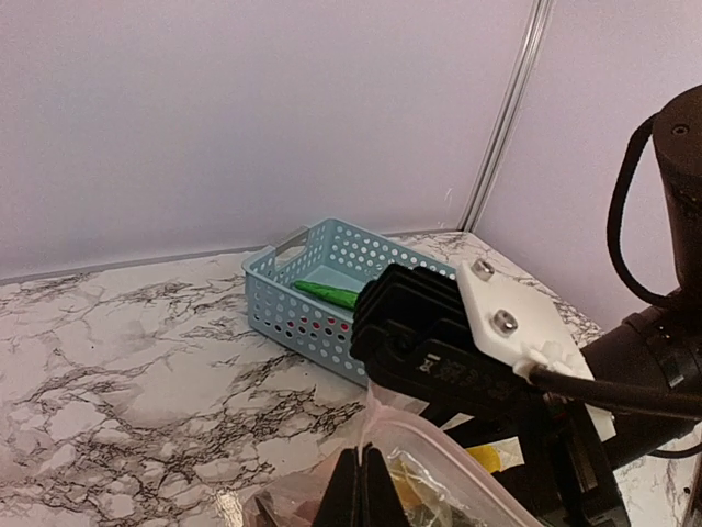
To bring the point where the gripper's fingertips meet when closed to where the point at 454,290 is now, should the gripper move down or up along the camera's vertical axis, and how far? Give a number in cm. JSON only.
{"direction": "up", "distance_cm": 4.8}

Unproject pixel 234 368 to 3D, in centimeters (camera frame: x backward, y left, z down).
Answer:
(-36.8, 13.0, 10.2)

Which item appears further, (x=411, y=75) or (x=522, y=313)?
(x=411, y=75)

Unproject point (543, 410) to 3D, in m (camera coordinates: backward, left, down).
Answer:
(-0.118, -0.068, 0.051)

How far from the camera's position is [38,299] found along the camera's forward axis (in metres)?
0.35

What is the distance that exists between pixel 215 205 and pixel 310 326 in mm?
282

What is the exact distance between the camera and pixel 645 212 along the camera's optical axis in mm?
573

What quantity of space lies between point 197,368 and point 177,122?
323mm

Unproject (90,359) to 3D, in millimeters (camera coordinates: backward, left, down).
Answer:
(-314, 282, 93)

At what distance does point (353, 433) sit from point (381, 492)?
0.949ft

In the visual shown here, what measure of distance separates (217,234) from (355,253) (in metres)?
0.22

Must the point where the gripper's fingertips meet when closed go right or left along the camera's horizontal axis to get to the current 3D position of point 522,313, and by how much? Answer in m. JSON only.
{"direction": "right", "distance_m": 0.047}

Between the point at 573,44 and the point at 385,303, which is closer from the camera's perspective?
the point at 385,303

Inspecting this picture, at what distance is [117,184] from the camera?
16.88 inches

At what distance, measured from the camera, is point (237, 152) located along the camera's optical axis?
20.11 inches

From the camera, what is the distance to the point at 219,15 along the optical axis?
1.259ft

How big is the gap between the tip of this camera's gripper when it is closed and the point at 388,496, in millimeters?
27

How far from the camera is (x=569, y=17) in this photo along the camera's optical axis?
608 millimetres

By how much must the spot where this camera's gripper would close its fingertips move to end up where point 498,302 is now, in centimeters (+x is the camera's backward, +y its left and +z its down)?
(-0.6, -3.9, -4.4)

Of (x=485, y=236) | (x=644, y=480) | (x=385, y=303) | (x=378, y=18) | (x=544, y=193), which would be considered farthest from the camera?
(x=485, y=236)

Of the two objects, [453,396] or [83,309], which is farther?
[83,309]

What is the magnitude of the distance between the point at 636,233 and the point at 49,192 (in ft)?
3.27

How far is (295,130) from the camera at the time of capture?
0.55 m

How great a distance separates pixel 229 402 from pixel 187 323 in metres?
0.13

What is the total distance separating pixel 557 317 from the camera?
11.0 cm

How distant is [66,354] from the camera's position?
30.6cm

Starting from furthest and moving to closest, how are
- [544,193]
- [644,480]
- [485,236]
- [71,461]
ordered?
[485,236] → [544,193] → [644,480] → [71,461]
